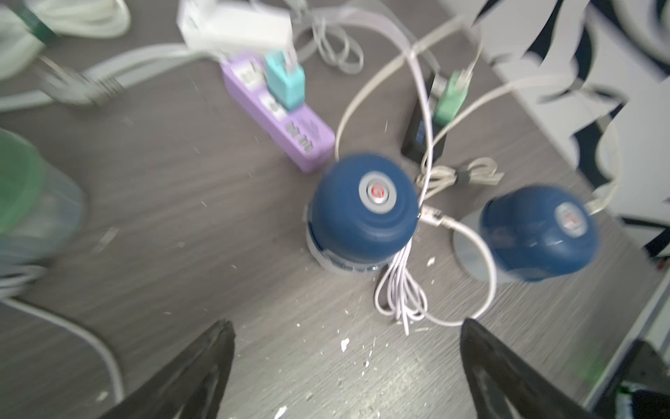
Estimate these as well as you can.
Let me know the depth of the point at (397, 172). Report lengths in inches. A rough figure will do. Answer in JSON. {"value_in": 7}
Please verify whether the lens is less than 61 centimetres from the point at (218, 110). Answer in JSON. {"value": true}
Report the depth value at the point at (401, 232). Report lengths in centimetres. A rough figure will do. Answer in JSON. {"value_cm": 17}
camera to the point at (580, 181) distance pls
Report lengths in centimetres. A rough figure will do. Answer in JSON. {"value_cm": 44}
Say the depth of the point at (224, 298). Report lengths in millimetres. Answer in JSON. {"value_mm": 222}
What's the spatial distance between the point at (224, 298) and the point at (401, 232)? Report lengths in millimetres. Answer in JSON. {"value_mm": 176}
